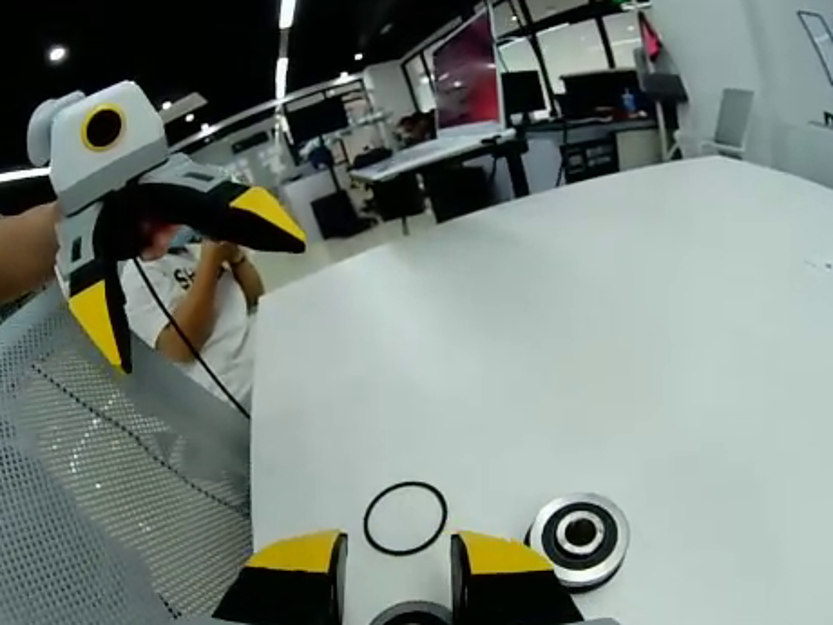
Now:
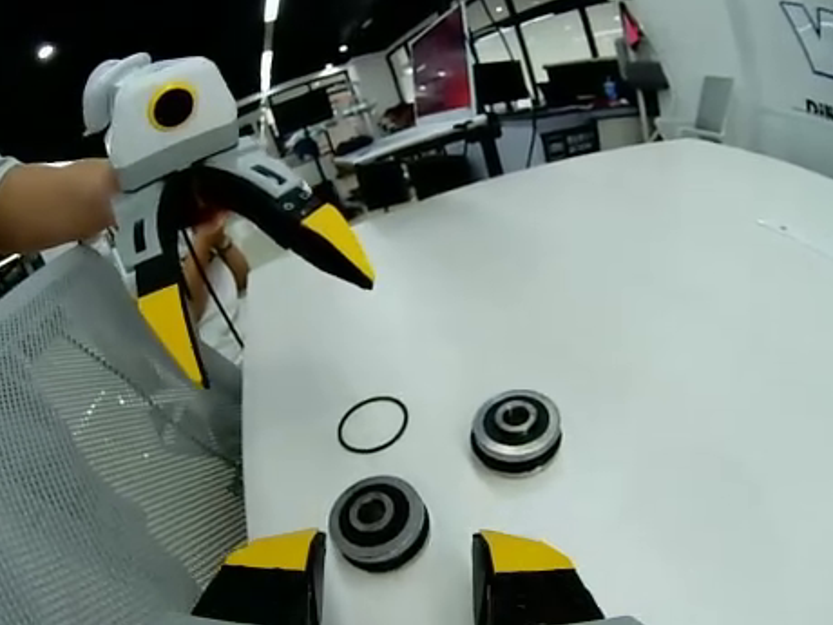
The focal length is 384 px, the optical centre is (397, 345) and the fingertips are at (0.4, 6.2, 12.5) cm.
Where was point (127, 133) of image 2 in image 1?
[65, 157]
